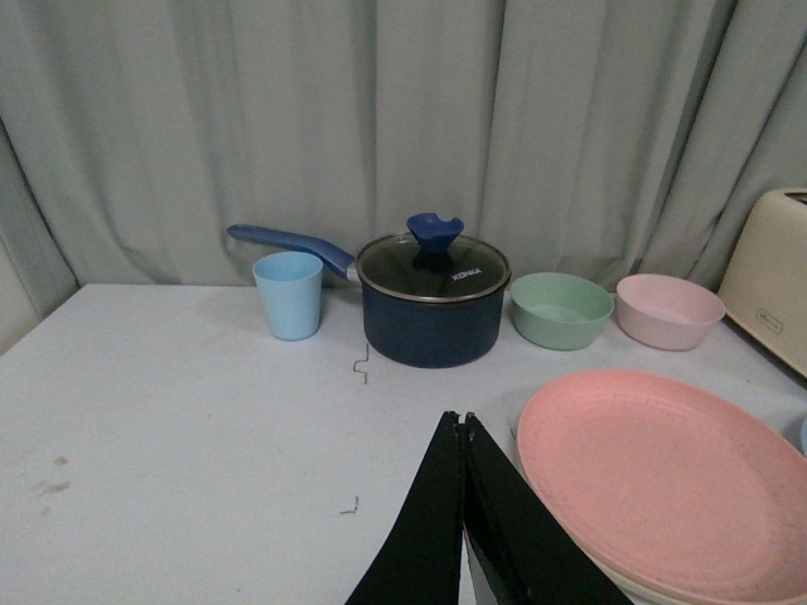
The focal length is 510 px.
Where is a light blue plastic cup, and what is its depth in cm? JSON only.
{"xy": [290, 267], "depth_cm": 58.4}
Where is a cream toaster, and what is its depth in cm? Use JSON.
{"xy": [763, 289], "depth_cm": 57.3}
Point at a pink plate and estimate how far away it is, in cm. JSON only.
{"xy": [679, 492], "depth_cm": 39.1}
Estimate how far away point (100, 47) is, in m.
0.503
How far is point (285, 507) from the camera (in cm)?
38.5
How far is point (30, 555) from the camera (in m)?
0.348
